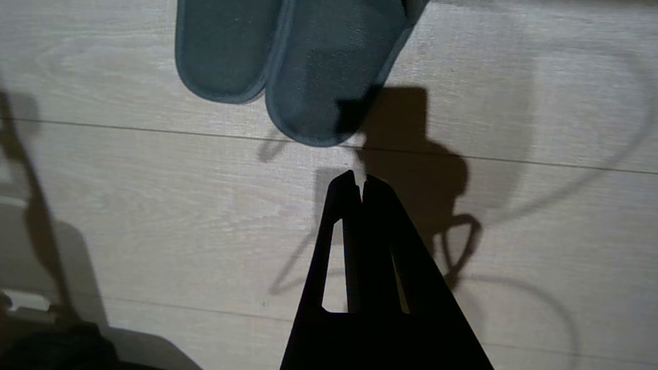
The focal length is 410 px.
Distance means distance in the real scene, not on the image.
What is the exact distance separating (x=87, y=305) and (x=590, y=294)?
1.720ft

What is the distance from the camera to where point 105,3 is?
0.33 meters

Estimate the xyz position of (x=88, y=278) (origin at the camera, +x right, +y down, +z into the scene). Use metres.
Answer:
(-0.261, 0.101, 0.435)

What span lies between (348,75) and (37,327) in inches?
18.37

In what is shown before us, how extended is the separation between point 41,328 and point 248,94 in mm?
394

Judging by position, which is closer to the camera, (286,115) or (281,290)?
(286,115)

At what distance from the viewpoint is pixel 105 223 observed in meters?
0.41

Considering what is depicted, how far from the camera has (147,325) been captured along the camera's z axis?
17.78 inches

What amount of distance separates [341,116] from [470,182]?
0.422 ft

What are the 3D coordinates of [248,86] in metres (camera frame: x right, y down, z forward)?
(-0.064, -0.078, 0.326)

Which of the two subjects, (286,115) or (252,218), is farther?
(252,218)

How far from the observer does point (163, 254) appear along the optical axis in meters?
0.41

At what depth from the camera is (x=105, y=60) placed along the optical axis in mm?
347

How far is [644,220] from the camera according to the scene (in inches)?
13.69

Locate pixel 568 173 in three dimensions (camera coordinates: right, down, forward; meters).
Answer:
(0.200, -0.009, 0.341)

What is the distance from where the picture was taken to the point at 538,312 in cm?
39.2

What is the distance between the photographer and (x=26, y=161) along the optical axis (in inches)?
15.35

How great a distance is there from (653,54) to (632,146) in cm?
7.0

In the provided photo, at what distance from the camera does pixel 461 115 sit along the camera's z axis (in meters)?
0.33

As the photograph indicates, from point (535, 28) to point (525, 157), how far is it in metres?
0.10
